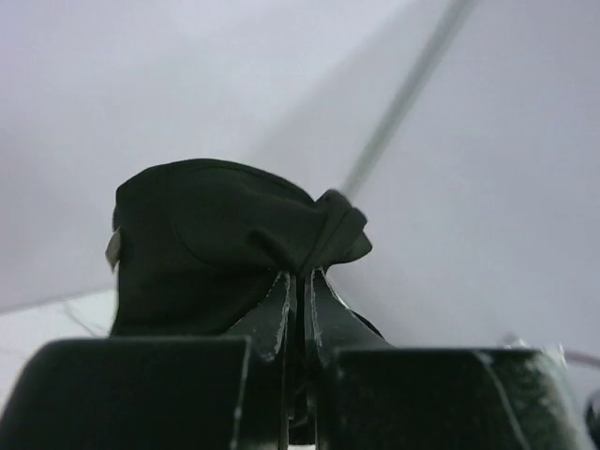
How far back from the lens is the point at 85,283? Measure in cm. Leave out the unit.
69.7
How far back from the lens is the point at 537,127? Measure in cm. Leave out the unit.
71.7
How far back from the lens is the point at 382,275? Measure in cm. Leave out the unit.
100.4
How far back from the lens is the point at 217,118? Measure in cm. Leave out the unit.
60.8
How far back from the lens is the point at 195,108? Measure in cm. Leave out the unit.
56.8
How far back from the lens is the point at 308,297? Measure in cm. Leave out the unit.
10.7
Measure the straight-line distance from the point at 385,104 to the point at 195,108. Measure in cm. Leave out the unit.
48.0
Find the distance between the point at 382,275 and the point at 308,297. Measure in cm. Leave out the unit.
92.9
